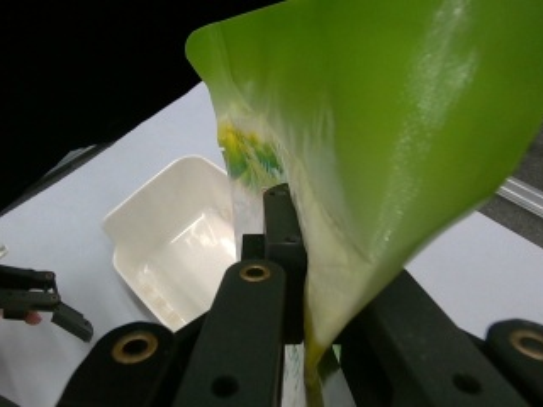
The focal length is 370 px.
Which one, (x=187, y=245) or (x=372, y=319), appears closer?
(x=372, y=319)

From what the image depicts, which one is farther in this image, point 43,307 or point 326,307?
point 43,307

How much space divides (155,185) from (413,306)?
0.36m

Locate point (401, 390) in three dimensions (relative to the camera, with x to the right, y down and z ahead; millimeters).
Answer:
(19, 28, 54)

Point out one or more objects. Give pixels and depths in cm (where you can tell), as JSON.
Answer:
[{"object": "bag", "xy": [389, 128]}, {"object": "tray", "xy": [170, 236], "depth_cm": 44.2}]

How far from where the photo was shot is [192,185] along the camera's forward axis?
0.43 meters

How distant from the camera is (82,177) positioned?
1.774 ft

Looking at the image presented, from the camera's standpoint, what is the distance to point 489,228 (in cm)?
39.8

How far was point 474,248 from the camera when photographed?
0.39 m

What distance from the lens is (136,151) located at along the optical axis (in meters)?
0.56

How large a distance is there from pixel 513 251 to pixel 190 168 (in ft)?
1.16

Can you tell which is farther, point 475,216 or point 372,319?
point 475,216

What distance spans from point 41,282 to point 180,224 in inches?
6.23

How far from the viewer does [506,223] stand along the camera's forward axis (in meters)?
1.14

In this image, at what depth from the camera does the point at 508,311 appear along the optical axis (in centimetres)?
34.5

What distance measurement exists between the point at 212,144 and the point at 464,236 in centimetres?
35.1

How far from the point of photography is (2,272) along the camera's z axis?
31.4 cm

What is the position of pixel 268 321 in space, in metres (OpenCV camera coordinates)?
(0.000, 0.019, 0.061)
